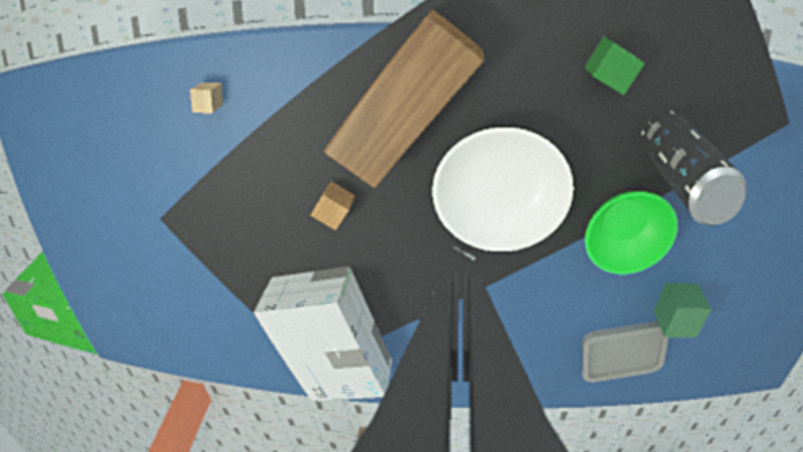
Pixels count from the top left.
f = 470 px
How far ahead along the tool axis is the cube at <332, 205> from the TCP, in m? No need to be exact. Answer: 0.30
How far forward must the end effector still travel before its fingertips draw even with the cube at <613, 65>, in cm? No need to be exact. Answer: 29
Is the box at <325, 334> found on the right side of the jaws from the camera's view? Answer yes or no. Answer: no
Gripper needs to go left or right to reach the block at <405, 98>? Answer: left
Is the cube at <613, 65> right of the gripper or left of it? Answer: right
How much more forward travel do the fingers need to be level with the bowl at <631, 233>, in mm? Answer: 322
